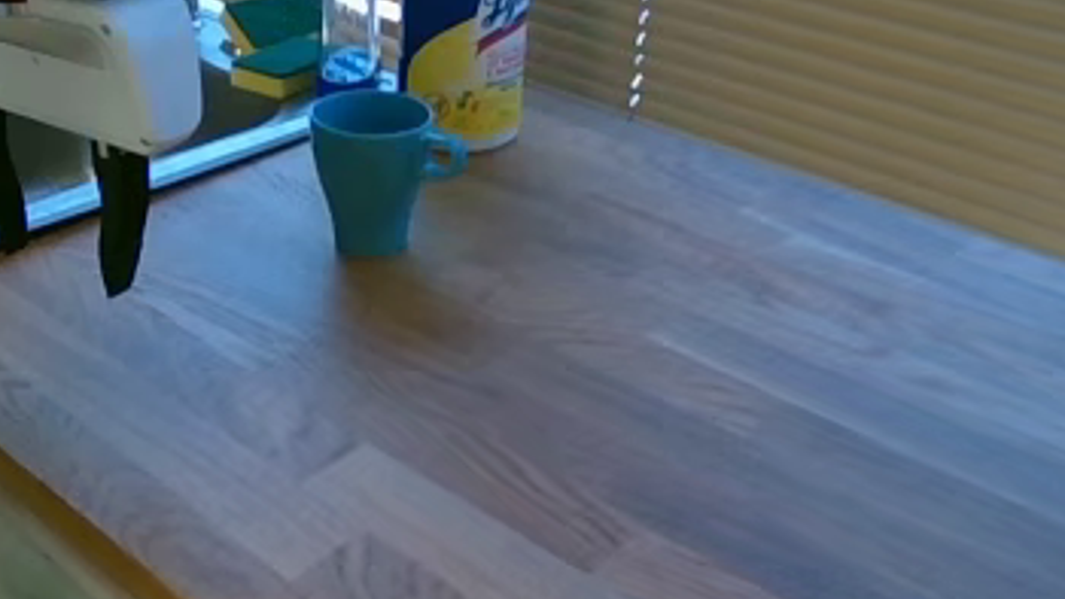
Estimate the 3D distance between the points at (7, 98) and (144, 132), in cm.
9.9
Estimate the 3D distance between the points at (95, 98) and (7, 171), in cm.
12.4
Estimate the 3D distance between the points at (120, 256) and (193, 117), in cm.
10.0
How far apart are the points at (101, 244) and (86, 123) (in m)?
0.073
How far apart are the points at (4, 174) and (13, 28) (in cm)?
10.5
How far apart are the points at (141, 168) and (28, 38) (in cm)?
8.4
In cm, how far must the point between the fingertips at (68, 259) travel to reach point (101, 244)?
5.2
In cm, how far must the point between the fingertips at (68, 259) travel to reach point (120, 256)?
5.4
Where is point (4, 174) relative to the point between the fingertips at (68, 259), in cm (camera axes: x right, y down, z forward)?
-3.5, -4.8, -0.4
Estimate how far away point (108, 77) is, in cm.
56.3
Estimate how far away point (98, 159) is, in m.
0.604
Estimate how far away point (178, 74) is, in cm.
56.1
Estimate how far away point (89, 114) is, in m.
0.581
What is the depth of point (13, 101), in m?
0.613
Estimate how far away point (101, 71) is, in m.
0.563
